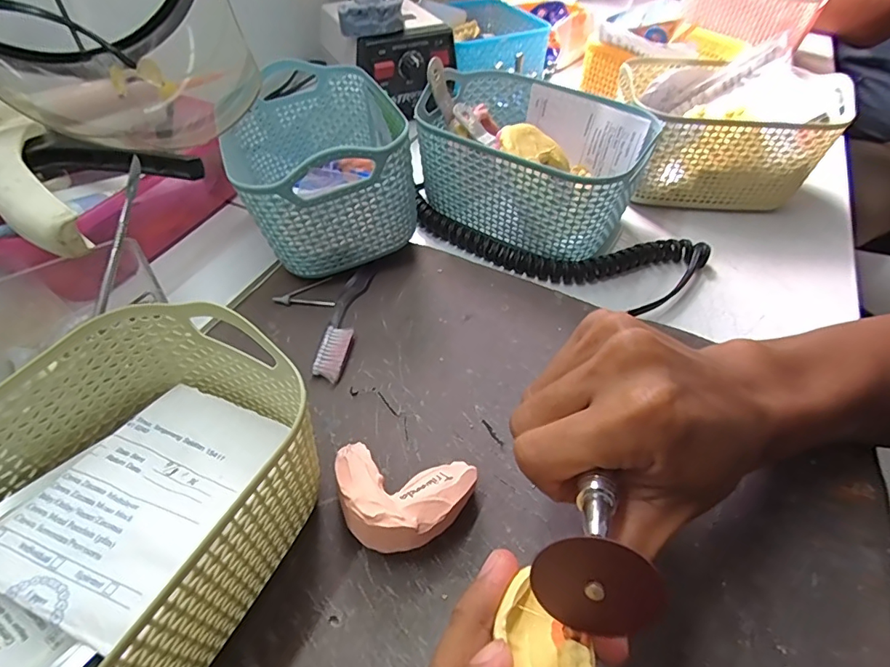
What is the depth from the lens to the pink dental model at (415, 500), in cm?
23.5
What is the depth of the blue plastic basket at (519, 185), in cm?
38.5
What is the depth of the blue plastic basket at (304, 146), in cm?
36.7
